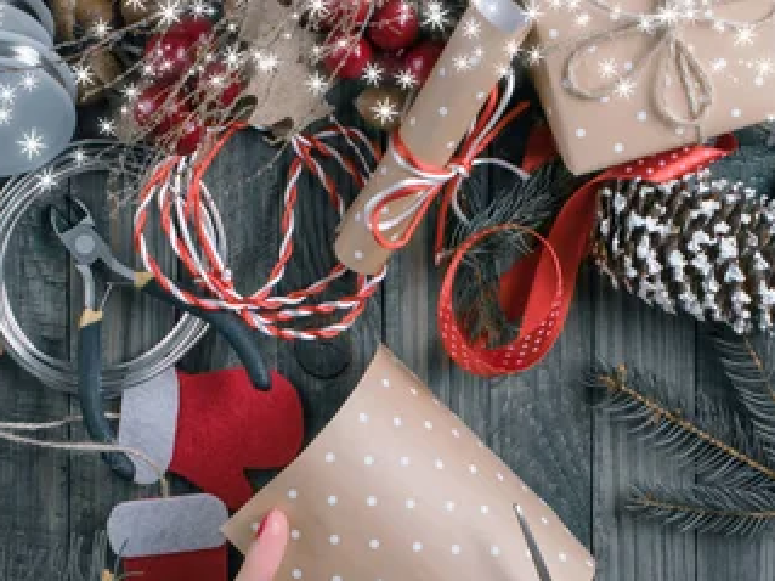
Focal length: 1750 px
The z-distance from the camera to the pine cone @ (715, 254) is 0.79 metres.
